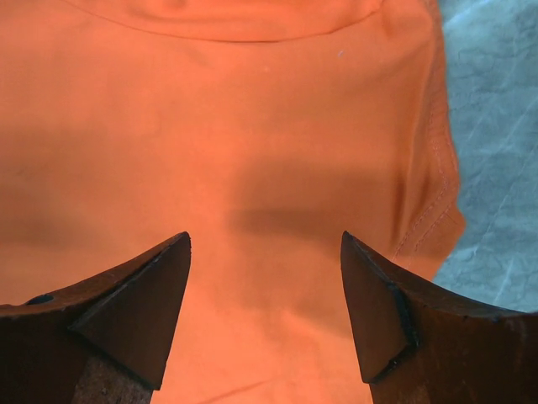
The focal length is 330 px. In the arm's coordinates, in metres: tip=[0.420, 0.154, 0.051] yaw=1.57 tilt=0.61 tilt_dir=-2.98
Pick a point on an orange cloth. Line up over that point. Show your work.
Orange cloth: at (266, 128)
Spot straight below the gripper: (274, 216)
Error right in the picture ≈ -0.003 m
Error up in the picture ≈ 0.048 m
Picture right, in the arm's axes = (cos(yaw), sin(yaw)) = (cos(1.57), sin(1.57)) = (0.001, 1.000)
Picture up, in the arm's axes = (-sin(yaw), cos(yaw)) = (-1.000, 0.001)
Move = error right · picture right + error up · picture up = -0.003 · (0.001, 1.000) + 0.048 · (-1.000, 0.001) = (-0.048, -0.003) m
Goal = tip + move = (0.420, 0.154) + (-0.048, -0.003) = (0.372, 0.151) m
Length of the move = √((-0.048)² + (-0.003)²) = 0.048 m
Already lined up (within 0.02 m)? 0.048 ≥ 0.02, so no
